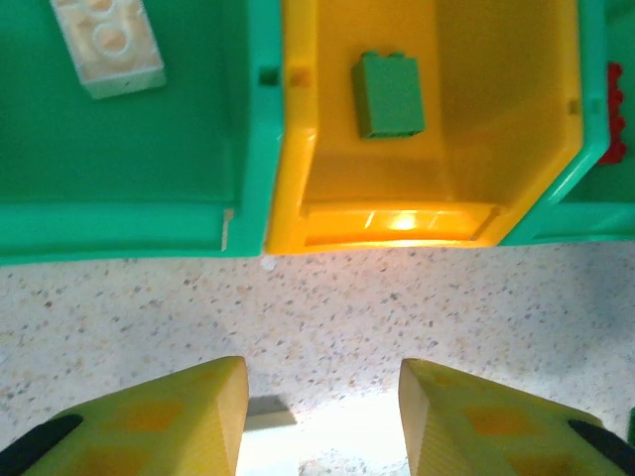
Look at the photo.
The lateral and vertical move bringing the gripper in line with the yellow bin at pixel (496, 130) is 0.085 m to the right and 0.034 m up.
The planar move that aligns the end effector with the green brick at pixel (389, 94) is 0.033 m to the right and 0.049 m up.
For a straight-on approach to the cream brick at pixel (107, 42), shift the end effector 0.086 m to the left and 0.073 m up.
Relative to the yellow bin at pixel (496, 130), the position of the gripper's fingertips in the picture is lower.
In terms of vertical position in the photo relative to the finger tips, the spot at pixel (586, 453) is further down.
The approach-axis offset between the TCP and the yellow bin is 0.128 m.
